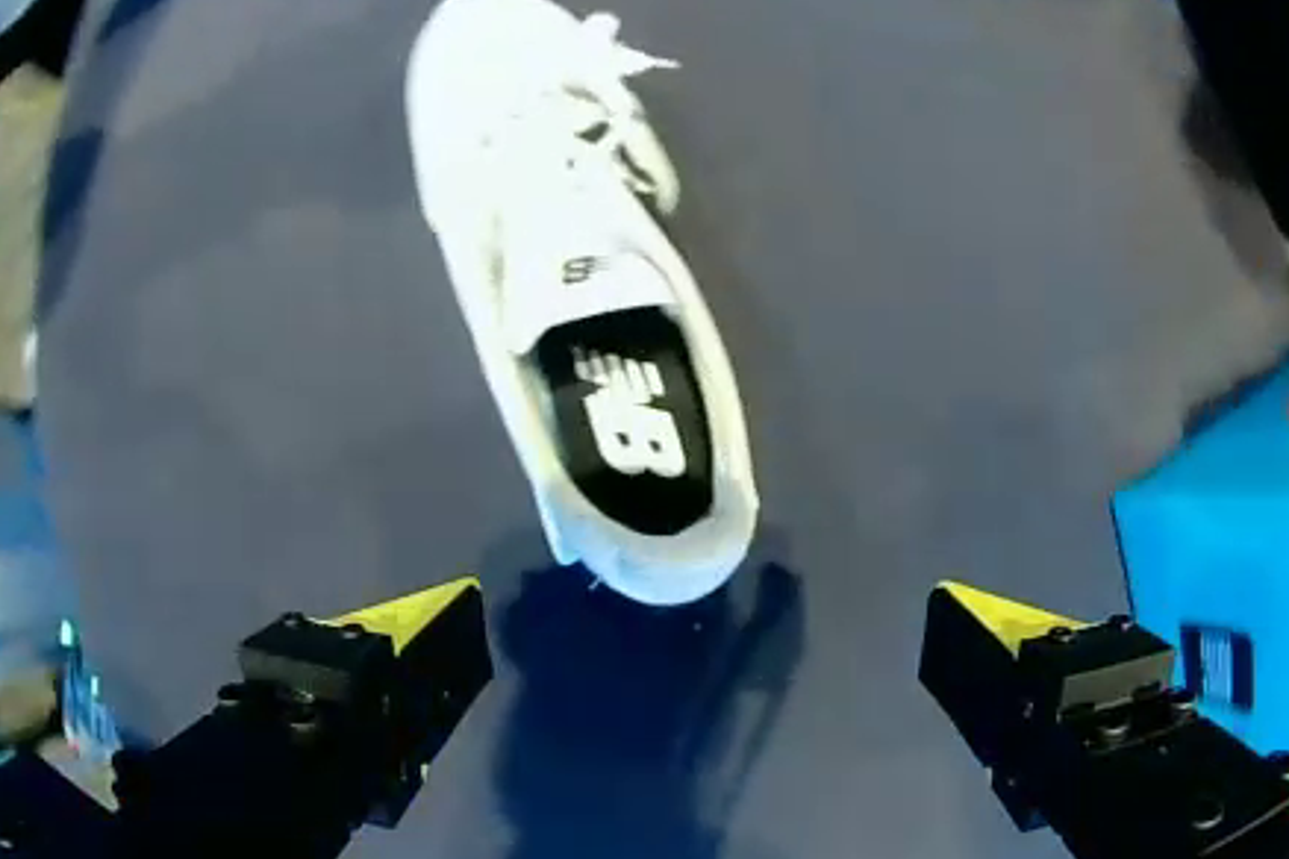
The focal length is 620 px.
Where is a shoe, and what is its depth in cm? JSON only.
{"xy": [545, 180], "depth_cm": 20.1}
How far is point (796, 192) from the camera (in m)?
0.31
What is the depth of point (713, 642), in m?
0.27
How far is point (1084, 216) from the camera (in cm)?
33.2
